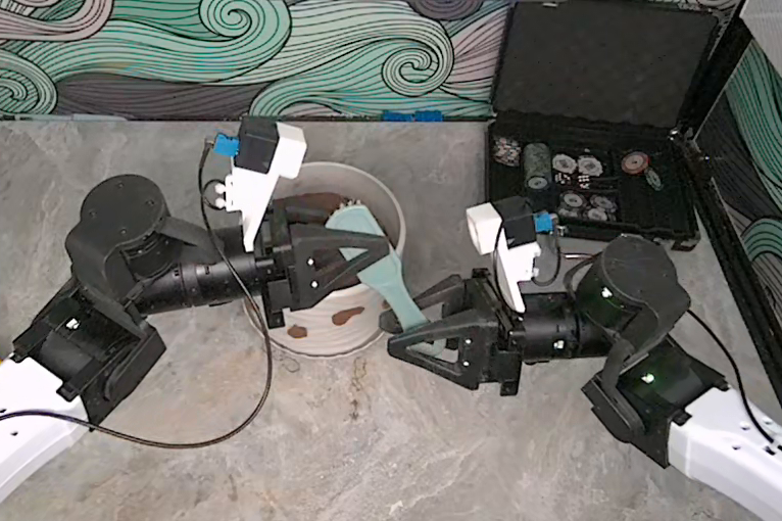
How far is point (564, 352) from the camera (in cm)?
61.8
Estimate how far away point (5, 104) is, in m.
1.25
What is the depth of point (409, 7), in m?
1.12
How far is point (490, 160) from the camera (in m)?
1.15
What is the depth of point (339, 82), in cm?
121.9
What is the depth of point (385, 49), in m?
1.19
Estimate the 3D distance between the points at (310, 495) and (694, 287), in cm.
60.2
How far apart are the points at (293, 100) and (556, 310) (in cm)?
71.6
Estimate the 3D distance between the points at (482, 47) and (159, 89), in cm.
52.6
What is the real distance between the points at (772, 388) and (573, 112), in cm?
46.8
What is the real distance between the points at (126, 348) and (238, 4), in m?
0.71
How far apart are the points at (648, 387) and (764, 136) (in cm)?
68.5
